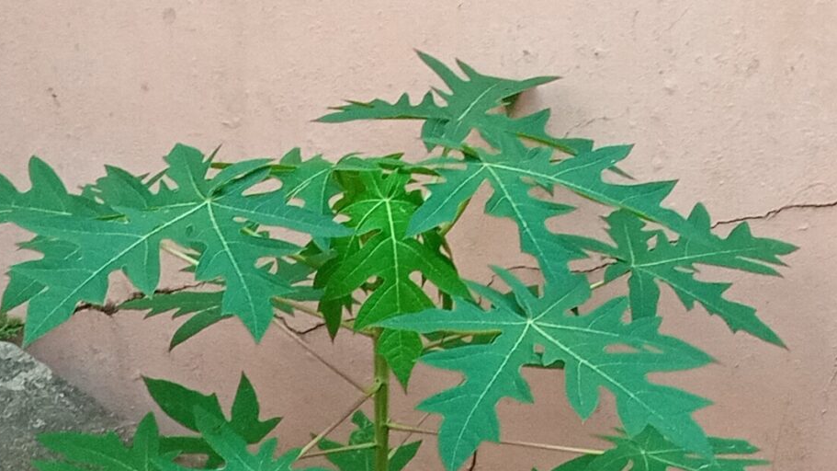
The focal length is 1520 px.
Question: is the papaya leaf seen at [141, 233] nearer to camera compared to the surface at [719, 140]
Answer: yes

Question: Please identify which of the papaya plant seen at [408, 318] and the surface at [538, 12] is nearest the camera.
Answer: The papaya plant seen at [408, 318] is closest.

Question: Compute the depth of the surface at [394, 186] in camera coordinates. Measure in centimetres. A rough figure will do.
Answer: The camera is 193 centimetres from the surface at [394, 186].

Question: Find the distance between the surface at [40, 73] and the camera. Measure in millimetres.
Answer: The depth is 2705 millimetres.

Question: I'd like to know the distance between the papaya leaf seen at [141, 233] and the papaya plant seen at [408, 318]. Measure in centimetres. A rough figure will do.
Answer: The distance is about 33 centimetres.

